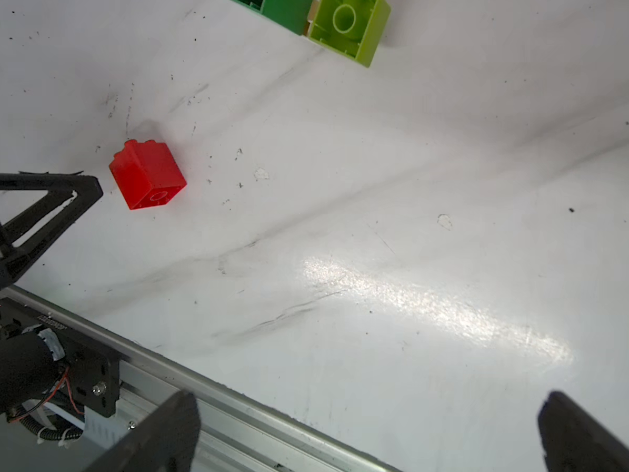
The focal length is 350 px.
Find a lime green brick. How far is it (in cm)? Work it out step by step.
Location: (352, 14)
Endpoints: (318, 8), (381, 33)
Size in the image = √((381 - 318)² + (33 - 8)²) = 68 px
True size ≈ 3.6 cm
Depth = focal length · true size / size in the image = 350 · 3.6 / 68 = 18.5 cm
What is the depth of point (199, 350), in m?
0.313
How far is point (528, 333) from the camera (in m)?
0.212
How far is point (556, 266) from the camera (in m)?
0.202
